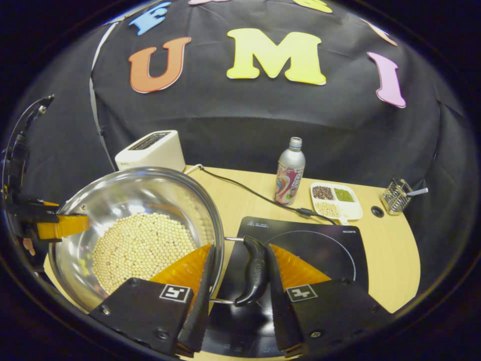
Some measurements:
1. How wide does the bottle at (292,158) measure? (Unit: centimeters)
Somewhere near 6.3 cm.
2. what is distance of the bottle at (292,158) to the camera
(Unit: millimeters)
About 354 mm.
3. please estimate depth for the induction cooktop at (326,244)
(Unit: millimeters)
Estimated at 261 mm.
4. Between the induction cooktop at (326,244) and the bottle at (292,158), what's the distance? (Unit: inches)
Around 8.9 in.
